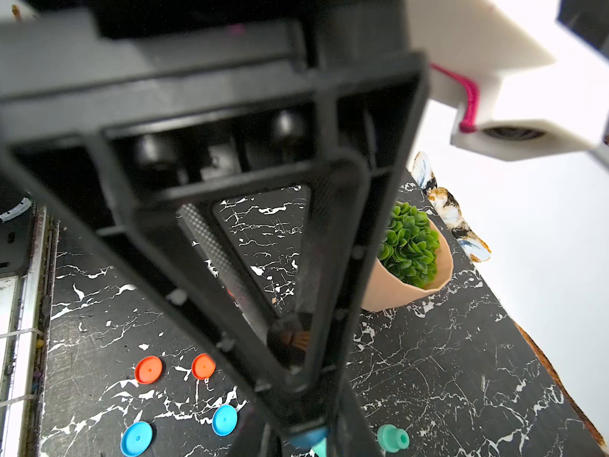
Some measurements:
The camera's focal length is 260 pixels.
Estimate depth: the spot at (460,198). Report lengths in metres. ~0.580 metres
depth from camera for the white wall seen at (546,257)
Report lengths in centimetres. ~45.6 centimetres
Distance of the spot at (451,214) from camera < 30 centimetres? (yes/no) No
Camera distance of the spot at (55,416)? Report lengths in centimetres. ~24.8 centimetres
